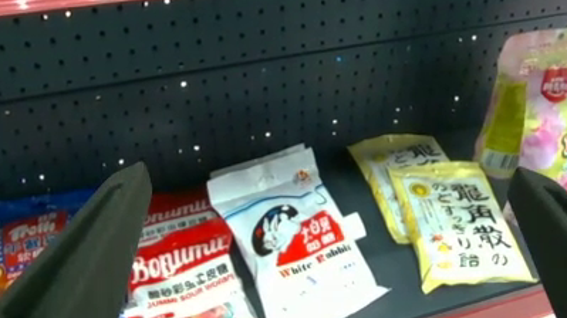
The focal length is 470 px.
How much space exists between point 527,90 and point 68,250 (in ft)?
1.715

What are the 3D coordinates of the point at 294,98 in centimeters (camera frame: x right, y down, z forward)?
(1.6, -7.9, 62.5)

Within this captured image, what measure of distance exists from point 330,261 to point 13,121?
0.392 meters

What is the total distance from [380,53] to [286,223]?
0.860 feet

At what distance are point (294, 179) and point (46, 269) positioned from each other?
0.499 meters

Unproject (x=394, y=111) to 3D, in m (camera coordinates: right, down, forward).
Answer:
(0.164, -0.069, 0.685)

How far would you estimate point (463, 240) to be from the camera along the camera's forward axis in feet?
1.760

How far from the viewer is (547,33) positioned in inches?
21.75

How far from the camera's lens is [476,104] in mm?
722

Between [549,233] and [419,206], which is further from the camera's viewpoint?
[419,206]

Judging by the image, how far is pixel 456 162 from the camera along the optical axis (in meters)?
0.644

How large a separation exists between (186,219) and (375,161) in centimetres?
27.1

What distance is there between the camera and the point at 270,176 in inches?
22.87

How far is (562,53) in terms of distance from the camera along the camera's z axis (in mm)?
560

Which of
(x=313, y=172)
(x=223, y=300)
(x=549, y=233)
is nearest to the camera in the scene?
(x=549, y=233)

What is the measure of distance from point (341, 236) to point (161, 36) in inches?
11.87

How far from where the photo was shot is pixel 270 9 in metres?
0.547

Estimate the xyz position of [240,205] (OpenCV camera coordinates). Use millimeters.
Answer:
(-50, 56, 550)

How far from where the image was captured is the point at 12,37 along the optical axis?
19.19 inches

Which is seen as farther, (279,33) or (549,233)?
(279,33)

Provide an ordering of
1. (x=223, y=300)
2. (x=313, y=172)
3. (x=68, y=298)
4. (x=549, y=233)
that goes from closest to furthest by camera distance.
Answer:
(x=68, y=298)
(x=549, y=233)
(x=223, y=300)
(x=313, y=172)

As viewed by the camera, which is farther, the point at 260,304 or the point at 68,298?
the point at 260,304

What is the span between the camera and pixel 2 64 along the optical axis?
1.639 feet
